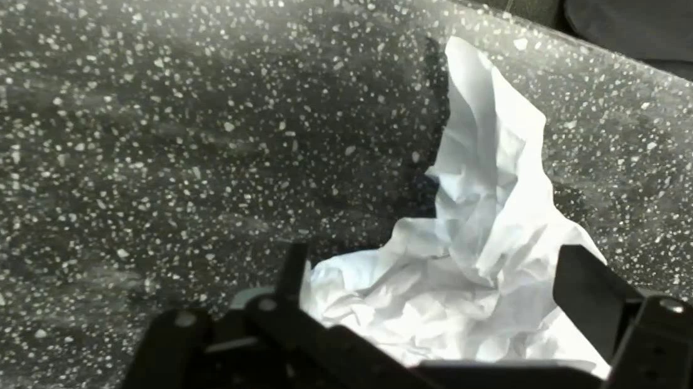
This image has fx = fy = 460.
What's the depth of the spot at (56, 223) in this frame in mm? Number only.
179
Distance between the spot at (56, 223) and the spot at (598, 198) please
Measure in mm. Number only.
228
Measure the spot at (224, 353) to the spot at (231, 270), straight line. Measure in mm. Number only.
89
Say how much deeper the spot at (598, 198) sits than the spot at (224, 353). Measure in mm. Number only.
98
